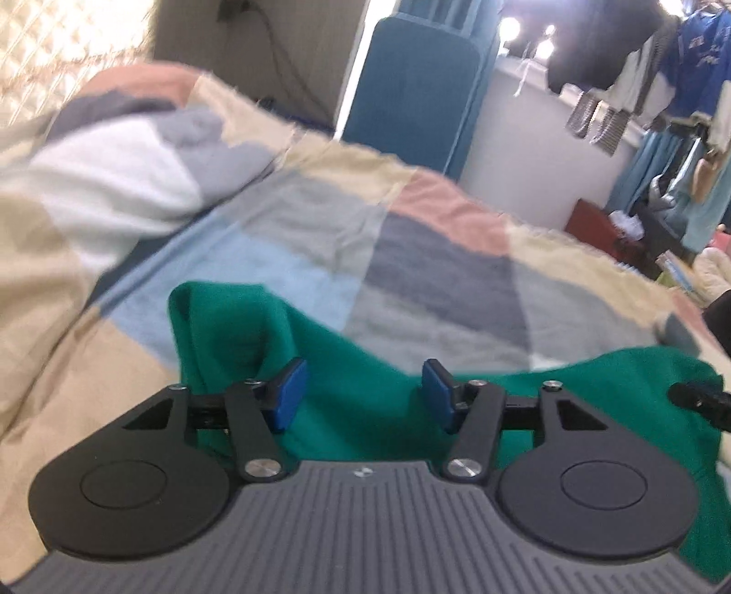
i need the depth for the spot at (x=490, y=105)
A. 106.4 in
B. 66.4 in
B. 66.4 in
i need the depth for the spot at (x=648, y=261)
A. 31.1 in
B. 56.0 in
B. 56.0 in
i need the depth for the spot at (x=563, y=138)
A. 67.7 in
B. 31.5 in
A. 67.7 in
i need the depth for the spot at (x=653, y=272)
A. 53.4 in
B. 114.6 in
A. 53.4 in
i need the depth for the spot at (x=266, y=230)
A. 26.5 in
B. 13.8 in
B. 13.8 in
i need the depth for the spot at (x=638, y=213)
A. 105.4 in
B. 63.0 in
B. 63.0 in
